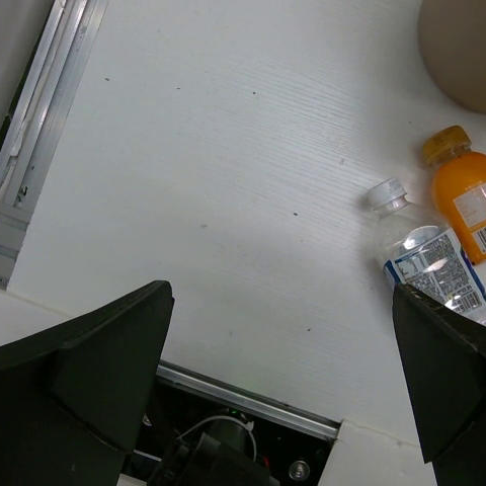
gripper advance to level with the white cap (mm): 164
claw tip to the orange bottle at (476, 194) distance (mm): 233
the labelled bottle at (419, 253) lateral offset from the jaws (mm): right by 104
the white cap lateral position vs fingertips (mm): right by 83
the labelled bottle at (419, 253) ahead of fingertips along the gripper's pointing direction (mm): 114
